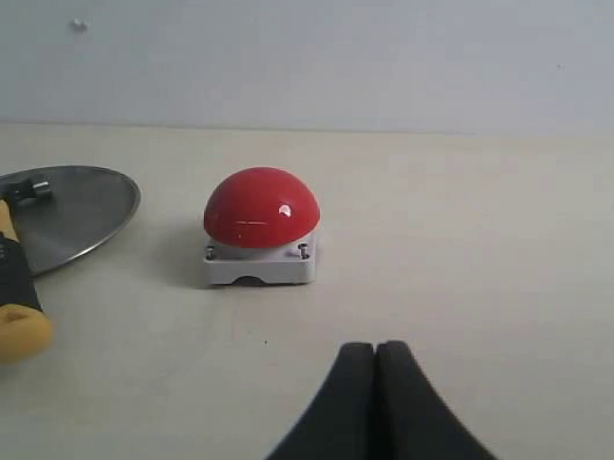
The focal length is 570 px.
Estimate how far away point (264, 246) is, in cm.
41.0
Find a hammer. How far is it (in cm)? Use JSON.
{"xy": [27, 331], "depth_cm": 33.7}
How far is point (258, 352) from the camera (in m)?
0.381
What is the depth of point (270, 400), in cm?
34.8
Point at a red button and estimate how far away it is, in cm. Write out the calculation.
Pixel: (261, 207)
Opposite edges: (206, 207), (318, 207)
Apparent span = 318 − 206 = 112 px
True span ≈ 8.2 cm
Depth = focal length × true span / apparent span = 570 × 8.2 / 112 = 41.7 cm
